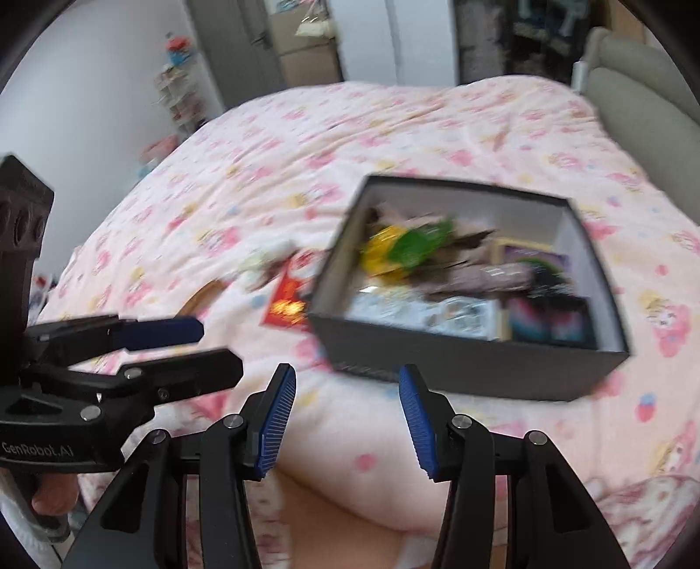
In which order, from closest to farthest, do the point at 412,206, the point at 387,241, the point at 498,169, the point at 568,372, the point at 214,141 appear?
the point at 568,372 < the point at 387,241 < the point at 412,206 < the point at 498,169 < the point at 214,141

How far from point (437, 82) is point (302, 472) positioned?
6.493ft

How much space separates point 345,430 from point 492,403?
14.6 cm

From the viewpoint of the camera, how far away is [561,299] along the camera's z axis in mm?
229

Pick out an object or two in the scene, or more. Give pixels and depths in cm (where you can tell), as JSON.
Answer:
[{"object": "pink cartoon-print quilt", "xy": [350, 140], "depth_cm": 59.8}, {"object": "grey padded headboard", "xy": [635, 101]}, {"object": "white plush keychain", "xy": [263, 263], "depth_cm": 36.5}, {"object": "dark open box", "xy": [473, 372], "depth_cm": 20.4}, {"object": "red packet", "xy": [289, 302], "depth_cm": 33.3}]

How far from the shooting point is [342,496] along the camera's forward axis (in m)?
0.20

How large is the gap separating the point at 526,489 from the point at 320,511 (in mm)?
214

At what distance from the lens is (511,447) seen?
2.46 inches

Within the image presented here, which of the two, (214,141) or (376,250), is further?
(214,141)

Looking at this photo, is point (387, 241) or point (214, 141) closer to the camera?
point (387, 241)

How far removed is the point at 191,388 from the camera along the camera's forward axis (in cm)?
8.9

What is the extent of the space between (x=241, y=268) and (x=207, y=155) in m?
0.69

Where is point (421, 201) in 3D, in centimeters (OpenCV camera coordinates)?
(10.3, -13.3, 34.6)

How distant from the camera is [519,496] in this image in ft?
0.16

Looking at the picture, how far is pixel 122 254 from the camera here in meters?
0.51

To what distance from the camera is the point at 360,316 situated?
26.8 cm

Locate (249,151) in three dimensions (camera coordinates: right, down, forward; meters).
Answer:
(-0.292, -0.442, 0.692)

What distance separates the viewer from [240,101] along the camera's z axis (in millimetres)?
1937
